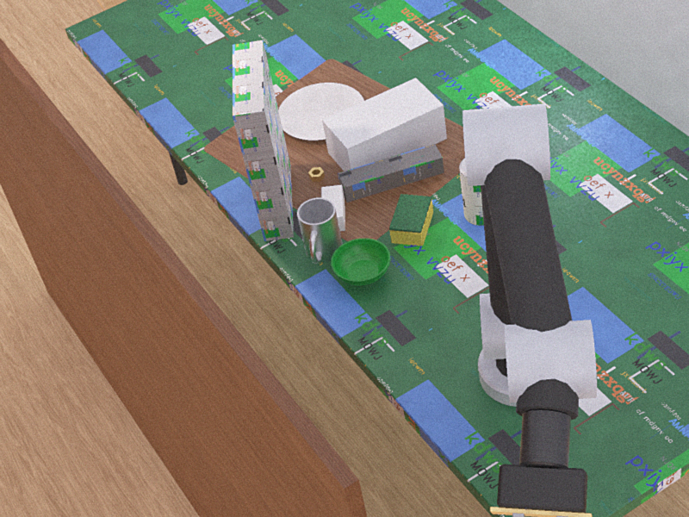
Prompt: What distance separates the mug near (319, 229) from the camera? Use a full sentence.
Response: The photo places the mug near (319, 229) at a depth of 230 cm.

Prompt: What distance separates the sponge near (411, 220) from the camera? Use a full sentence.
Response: The photo places the sponge near (411, 220) at a depth of 235 cm.

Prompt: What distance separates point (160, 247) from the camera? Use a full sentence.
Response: The photo places point (160, 247) at a depth of 180 cm.

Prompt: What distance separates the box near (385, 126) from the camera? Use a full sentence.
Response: The photo places the box near (385, 126) at a depth of 247 cm.

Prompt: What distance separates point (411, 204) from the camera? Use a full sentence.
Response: The photo places point (411, 204) at a depth of 238 cm.

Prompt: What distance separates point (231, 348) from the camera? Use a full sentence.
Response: The photo places point (231, 348) at a depth of 167 cm.

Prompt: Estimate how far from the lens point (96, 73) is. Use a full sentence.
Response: The photo places point (96, 73) at a depth of 406 cm.

